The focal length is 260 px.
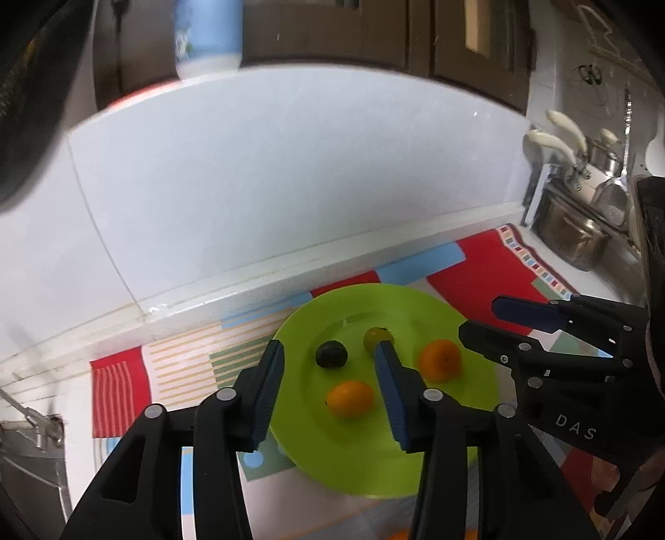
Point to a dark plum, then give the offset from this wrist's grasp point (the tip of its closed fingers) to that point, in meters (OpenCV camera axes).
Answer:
[331,354], offset (0.002, 0.029, 0.086)

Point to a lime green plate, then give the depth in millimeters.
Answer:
(374,460), 159 millimeters

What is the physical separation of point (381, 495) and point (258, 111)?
0.30 m

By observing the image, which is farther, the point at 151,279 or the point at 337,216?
the point at 337,216

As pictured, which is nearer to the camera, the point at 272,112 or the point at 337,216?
the point at 272,112

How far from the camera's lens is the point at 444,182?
30.3cm

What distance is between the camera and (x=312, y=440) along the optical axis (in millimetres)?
170

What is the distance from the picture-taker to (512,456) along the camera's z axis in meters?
0.04

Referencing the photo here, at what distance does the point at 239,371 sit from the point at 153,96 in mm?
251

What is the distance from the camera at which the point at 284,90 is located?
158mm

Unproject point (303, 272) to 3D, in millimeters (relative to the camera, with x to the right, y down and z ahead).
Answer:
(-28, -11, 273)

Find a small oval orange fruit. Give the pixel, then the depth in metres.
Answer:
(349, 397), 0.181 metres

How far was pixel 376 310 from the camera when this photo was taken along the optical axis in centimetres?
27.0

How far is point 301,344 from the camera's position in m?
0.24

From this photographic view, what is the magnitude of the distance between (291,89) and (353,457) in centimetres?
29.2

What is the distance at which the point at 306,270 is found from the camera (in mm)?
275

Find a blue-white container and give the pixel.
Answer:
[207, 33]

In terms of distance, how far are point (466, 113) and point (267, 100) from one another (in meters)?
0.25

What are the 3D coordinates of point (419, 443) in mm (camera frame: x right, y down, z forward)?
(29, 51, 66)

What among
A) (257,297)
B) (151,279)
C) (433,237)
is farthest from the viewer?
(433,237)

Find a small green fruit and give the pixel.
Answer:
[374, 335]

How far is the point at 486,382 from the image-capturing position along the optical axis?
194 millimetres

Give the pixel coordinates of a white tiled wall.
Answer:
(290, 175)
